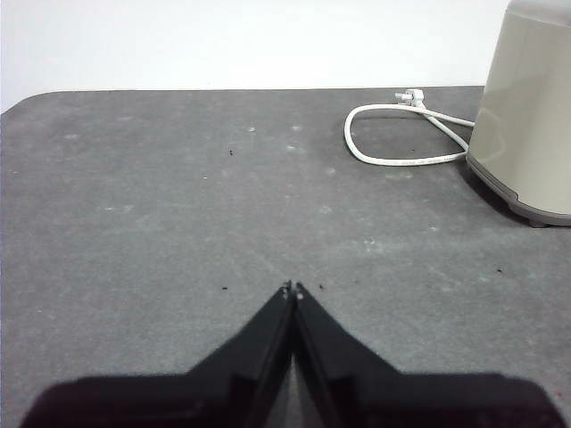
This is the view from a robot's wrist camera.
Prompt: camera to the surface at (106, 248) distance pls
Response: 34.1 centimetres

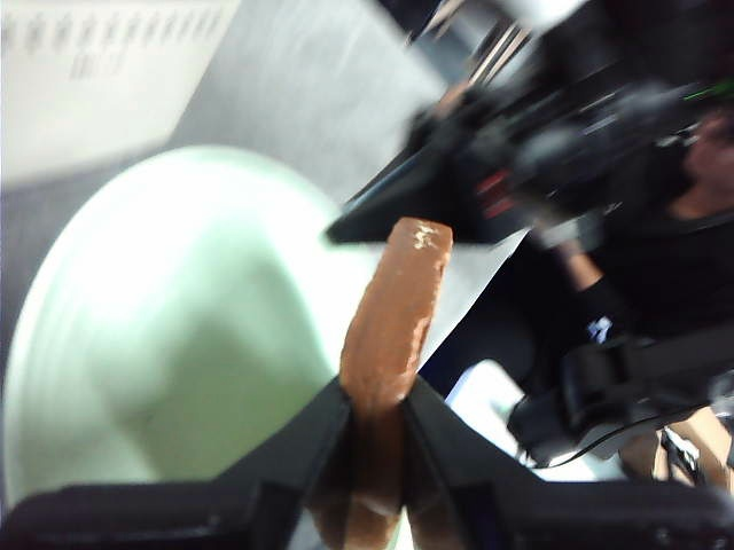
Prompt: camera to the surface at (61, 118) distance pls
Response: 31.0 centimetres

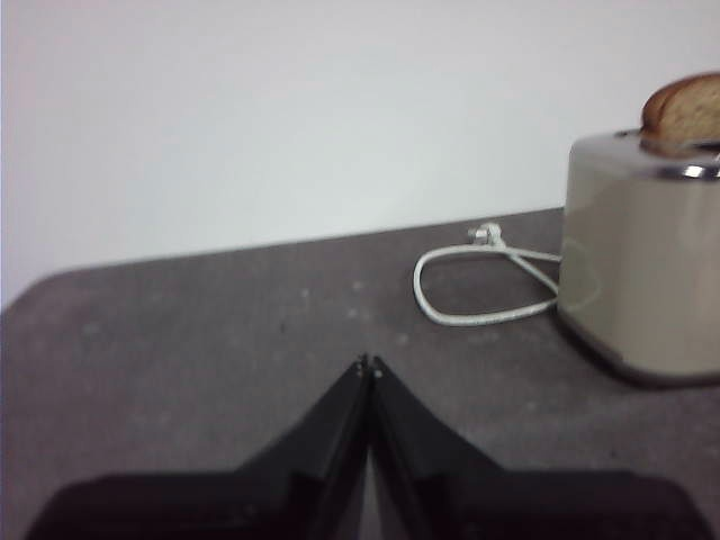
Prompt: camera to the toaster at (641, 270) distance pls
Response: 36.8 centimetres

